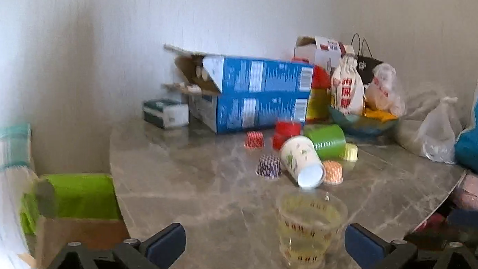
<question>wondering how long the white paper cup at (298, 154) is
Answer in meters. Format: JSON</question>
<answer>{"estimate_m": 0.101}</answer>
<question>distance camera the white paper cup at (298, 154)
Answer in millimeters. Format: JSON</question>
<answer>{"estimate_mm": 448}</answer>
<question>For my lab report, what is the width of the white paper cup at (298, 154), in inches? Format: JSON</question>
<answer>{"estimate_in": 2.3}</answer>
